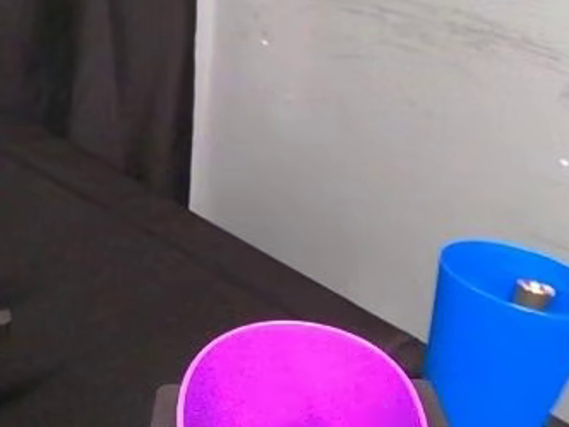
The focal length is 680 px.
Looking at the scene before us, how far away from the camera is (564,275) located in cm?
28.2

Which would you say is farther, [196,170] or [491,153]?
[196,170]

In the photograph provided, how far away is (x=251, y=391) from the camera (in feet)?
0.56

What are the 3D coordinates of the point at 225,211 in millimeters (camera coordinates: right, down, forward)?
(-94, -3, 1058)

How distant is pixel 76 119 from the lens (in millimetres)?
893

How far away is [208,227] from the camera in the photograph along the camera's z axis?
2.014 ft

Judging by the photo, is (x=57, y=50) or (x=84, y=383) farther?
(x=57, y=50)

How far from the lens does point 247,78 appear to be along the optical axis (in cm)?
92.0

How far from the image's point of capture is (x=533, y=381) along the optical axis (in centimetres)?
24.9

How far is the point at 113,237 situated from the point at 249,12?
0.42 meters

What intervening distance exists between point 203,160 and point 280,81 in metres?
0.22

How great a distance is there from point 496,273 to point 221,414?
0.520 feet

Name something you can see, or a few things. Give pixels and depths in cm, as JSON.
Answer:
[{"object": "blue cup", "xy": [511, 350], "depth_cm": 24.3}]

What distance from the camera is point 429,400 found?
161 millimetres

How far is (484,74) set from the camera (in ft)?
2.31

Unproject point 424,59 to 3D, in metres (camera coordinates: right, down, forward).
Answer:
(0.152, -0.169, 0.743)

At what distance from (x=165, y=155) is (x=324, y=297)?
0.49 meters

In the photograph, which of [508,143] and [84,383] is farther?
[508,143]
